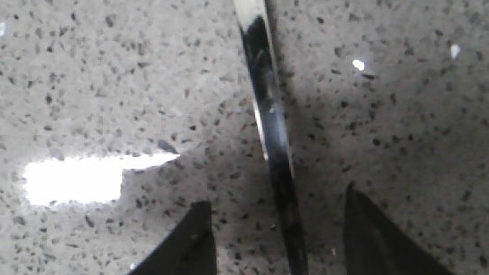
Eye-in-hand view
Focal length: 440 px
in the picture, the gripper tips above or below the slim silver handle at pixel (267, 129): below
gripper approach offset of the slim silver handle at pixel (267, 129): 20 mm
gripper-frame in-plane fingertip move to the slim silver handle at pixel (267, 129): left by 5 mm, then up by 20 mm
